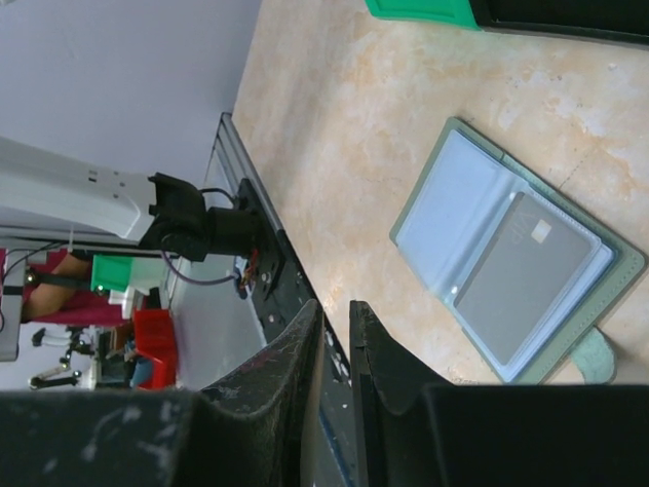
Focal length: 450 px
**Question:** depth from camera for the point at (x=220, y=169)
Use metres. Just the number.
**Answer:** 0.805

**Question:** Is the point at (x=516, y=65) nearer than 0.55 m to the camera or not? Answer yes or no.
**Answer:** Yes

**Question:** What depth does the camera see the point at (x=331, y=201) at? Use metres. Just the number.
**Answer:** 0.448

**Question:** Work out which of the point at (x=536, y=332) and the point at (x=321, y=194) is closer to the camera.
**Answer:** point at (x=536, y=332)

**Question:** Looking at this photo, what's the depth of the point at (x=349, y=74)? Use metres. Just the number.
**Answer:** 0.431

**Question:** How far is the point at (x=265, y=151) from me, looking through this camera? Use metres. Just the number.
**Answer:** 0.621

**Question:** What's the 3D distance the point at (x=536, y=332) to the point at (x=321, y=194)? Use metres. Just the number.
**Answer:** 0.282

